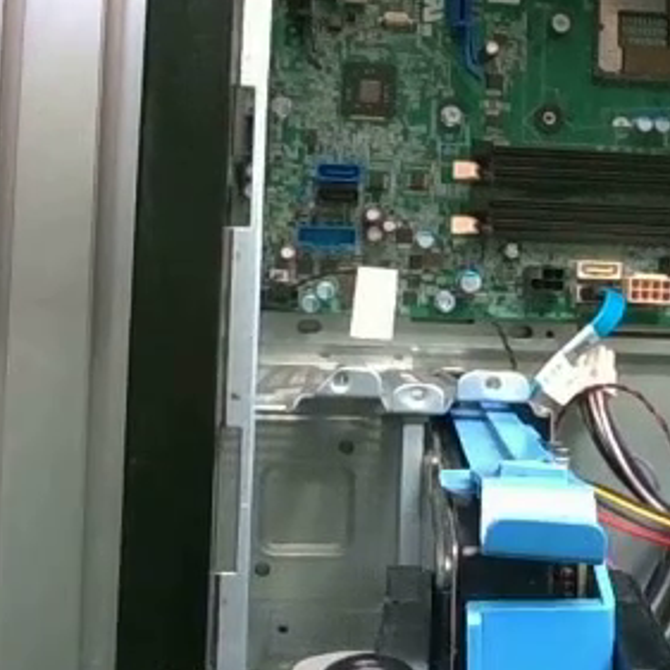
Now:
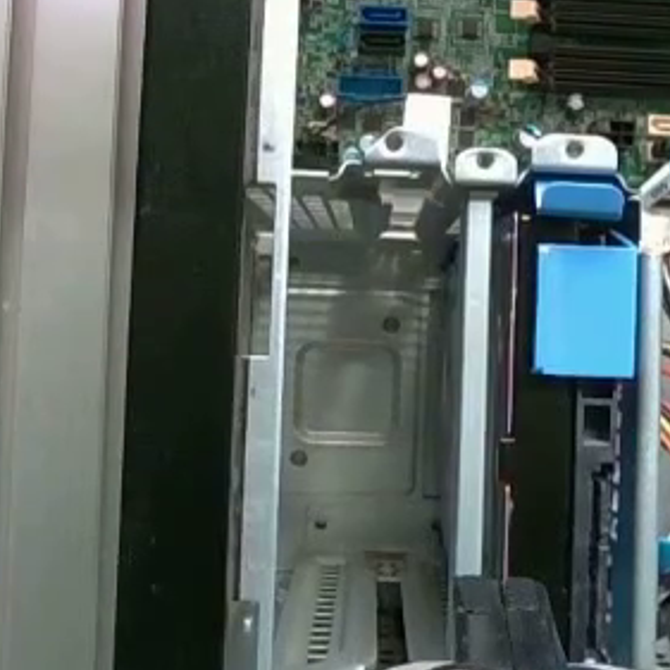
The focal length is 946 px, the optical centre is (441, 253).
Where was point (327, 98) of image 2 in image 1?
[288, 250]
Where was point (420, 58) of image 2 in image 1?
[372, 211]
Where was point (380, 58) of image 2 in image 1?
[335, 208]
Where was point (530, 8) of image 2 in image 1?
[470, 170]
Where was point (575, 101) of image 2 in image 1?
[512, 250]
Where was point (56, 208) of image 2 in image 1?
[37, 341]
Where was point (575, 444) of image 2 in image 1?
hidden
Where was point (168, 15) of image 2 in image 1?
[150, 293]
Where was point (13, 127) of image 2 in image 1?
out of view
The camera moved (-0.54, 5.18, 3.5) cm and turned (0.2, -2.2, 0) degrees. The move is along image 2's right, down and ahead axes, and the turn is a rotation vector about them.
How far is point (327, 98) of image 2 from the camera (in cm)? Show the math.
Match in image 1: (288, 250)
Lens distortion: small
Corrected for the turn = (288, 250) rotated by (-0.2, 2.2, 0) degrees = (325, 253)
Shift in y = 253 - 98 = 155 px
Pixels from centre = 253 - 253 = 0 px
Depth = (focal length × move down - pixels from centre × move ahead) / shift = (946 × 5.18 - 0 × 3.5) / 155 = (4900.28 - 0) / 155 = 4900.28 / 155 = 31.6 cm
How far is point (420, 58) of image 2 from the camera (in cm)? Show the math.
Match in image 1: (372, 211)
Lens distortion: small
Corrected for the turn = (372, 211) rotated by (-0.2, 2.2, 0) degrees = (408, 214)
Shift in y = 214 - 58 = 156 px
Pixels from centre = 214 - 253 = -39 px
Depth = (focal length × move down - pixels from centre × move ahead) / shift = (946 × 5.18 - (-39) × 3.5) / 156 = (4900.28 - (-136.5)) / 156 = 5036.78 / 156 = 32.3 cm
